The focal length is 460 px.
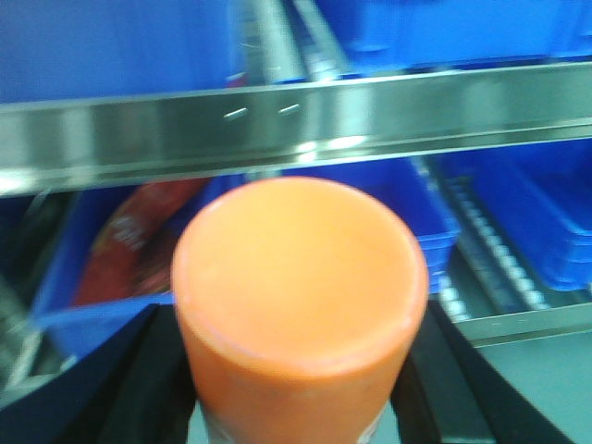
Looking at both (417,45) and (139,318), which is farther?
(417,45)

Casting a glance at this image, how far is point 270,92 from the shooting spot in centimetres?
49.1

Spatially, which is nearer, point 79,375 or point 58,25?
point 79,375

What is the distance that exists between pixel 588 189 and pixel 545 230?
342 millimetres

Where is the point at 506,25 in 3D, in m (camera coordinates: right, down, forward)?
(0.265, -0.211, 0.551)

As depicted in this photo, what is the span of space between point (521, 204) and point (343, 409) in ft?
3.807

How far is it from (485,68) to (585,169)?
941mm

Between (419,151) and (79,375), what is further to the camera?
(419,151)

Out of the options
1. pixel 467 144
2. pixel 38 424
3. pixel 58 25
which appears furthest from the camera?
pixel 467 144

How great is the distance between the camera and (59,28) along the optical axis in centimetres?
43.2

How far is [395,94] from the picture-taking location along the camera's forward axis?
51.4cm

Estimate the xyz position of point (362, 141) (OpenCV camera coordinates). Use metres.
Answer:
(0.092, -0.071, 0.544)

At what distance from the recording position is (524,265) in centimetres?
115.0

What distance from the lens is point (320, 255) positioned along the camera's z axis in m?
0.091

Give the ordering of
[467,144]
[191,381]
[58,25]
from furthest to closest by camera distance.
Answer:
[467,144]
[58,25]
[191,381]

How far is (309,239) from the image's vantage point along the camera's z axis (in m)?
0.095

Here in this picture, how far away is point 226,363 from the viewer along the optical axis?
0.078 m

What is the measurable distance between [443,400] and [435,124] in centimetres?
50.3

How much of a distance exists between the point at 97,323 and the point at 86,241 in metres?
0.221

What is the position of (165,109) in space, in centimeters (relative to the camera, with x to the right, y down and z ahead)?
(-12.6, -9.6, 48.1)

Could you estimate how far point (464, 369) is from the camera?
3.37 inches

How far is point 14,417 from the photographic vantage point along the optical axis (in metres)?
0.070

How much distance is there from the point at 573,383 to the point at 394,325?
1.417 m
